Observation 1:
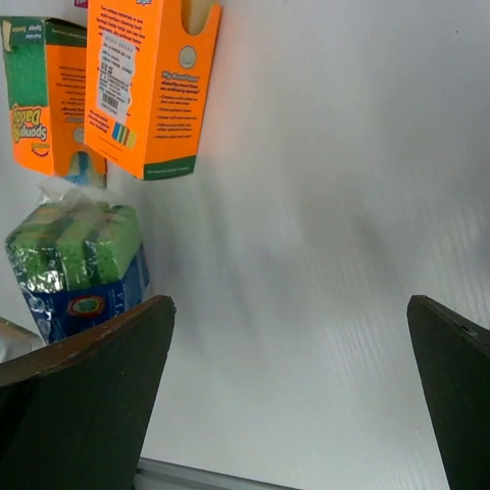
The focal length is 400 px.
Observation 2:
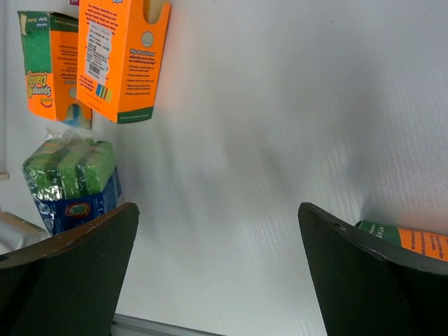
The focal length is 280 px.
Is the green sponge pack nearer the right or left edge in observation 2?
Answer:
left
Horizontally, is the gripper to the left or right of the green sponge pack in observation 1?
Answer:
right
